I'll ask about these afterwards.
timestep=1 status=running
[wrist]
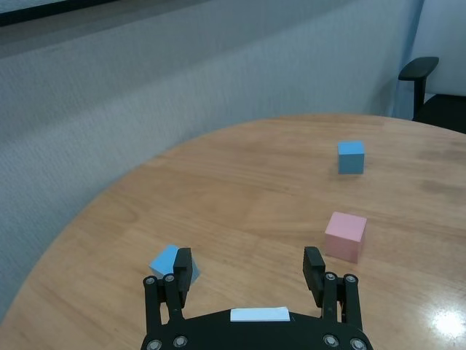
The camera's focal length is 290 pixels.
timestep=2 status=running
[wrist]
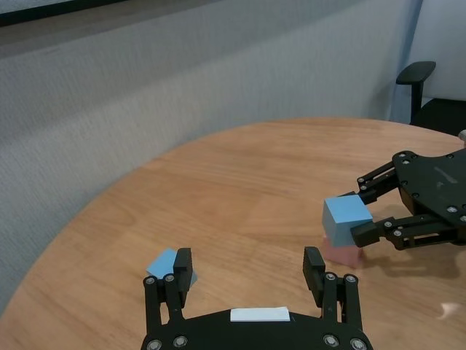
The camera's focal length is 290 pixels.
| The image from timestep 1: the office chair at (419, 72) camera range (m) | 0.980 |
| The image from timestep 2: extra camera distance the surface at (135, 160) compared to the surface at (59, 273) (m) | 0.167 |
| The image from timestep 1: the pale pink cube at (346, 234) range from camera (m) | 0.251 |
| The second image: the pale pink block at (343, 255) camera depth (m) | 0.258 |
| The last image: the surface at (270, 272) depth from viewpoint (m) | 0.273 |
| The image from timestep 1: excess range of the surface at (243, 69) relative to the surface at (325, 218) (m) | 0.284 |
